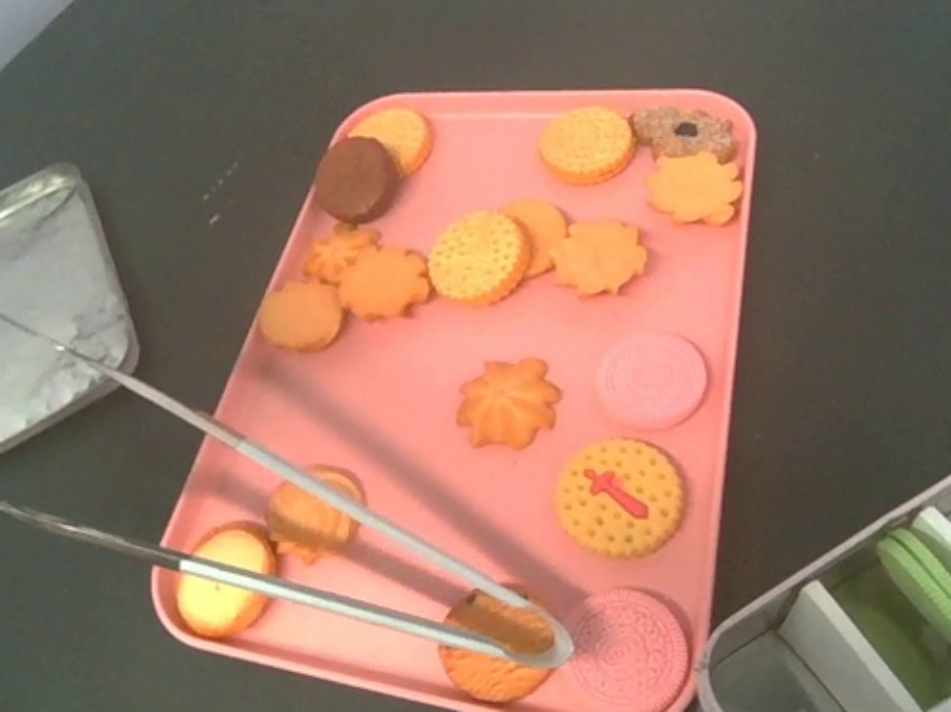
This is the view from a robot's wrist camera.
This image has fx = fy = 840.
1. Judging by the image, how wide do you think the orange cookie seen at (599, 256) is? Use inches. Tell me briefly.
The orange cookie seen at (599, 256): about 1.6 inches.
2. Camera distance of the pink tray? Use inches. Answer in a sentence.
It's about 14.9 inches away.
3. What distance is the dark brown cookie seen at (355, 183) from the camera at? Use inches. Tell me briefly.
Approximately 16.6 inches.
